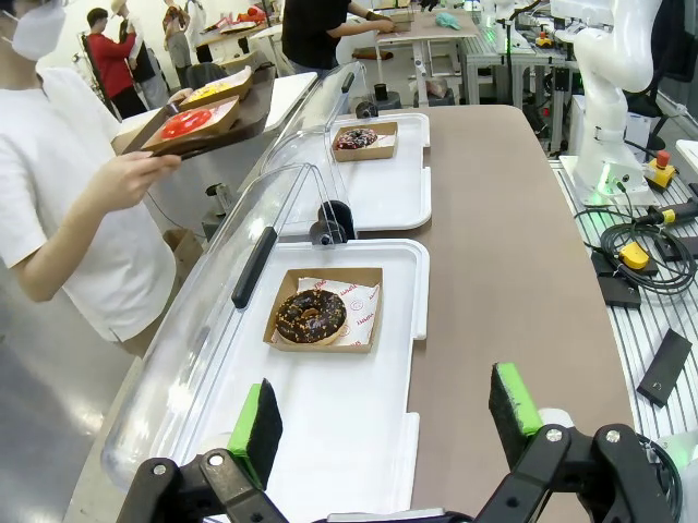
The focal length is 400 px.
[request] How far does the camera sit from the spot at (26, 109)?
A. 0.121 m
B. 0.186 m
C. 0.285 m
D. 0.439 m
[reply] D.
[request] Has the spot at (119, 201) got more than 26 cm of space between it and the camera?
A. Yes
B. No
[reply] A.
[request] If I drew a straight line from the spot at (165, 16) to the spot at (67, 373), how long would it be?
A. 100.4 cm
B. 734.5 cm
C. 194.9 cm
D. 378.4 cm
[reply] D.
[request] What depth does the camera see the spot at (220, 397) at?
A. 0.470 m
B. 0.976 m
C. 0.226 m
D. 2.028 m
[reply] A.
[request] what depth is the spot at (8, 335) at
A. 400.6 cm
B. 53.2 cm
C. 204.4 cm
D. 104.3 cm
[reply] C.
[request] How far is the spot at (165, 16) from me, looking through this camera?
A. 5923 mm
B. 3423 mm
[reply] B.
